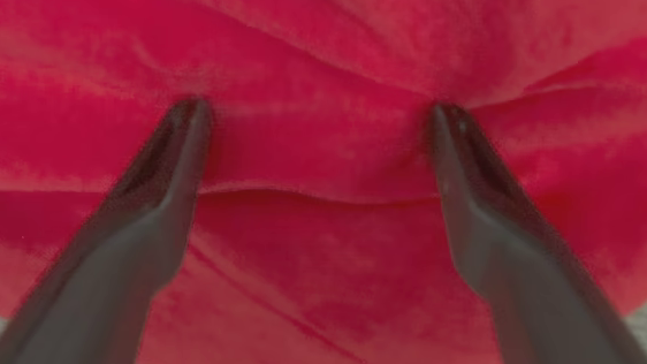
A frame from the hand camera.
- What is the depth value of point (283, 361) (cm)? A rough figure will do. Leave out the unit.
= 12
- Camera distance of point (427, 136) (cm)? A rough figure will do. Leave out the unit.
= 10
- Estimate the distance from the camera to point (623, 275). I need it in cm. A rough figure will do. Leave out the unit.
= 11
- How far off is point (416, 45) from whoever took this picture (cm)? A rough figure will do. Leave out the unit.
= 10
